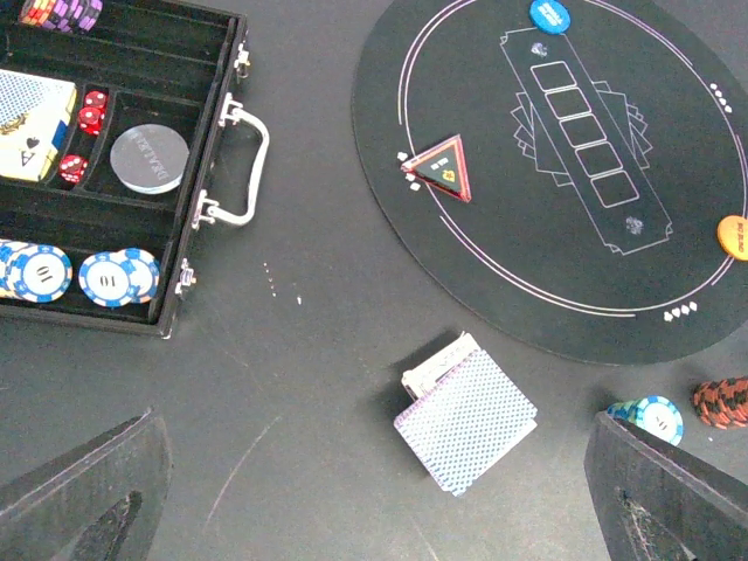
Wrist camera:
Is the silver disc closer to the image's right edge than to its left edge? no
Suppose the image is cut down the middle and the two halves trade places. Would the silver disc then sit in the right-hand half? yes
